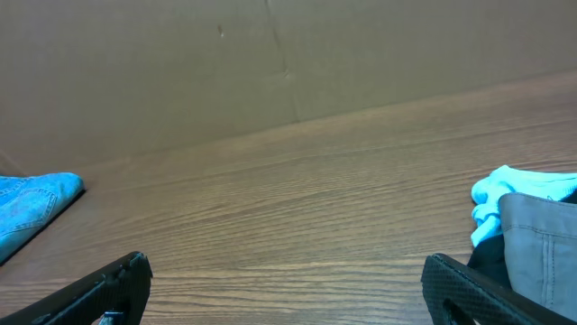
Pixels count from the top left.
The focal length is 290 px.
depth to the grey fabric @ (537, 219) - 23.6 centimeters
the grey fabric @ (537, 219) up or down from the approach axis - down
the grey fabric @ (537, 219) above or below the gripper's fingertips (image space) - above
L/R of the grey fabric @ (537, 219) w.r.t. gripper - right
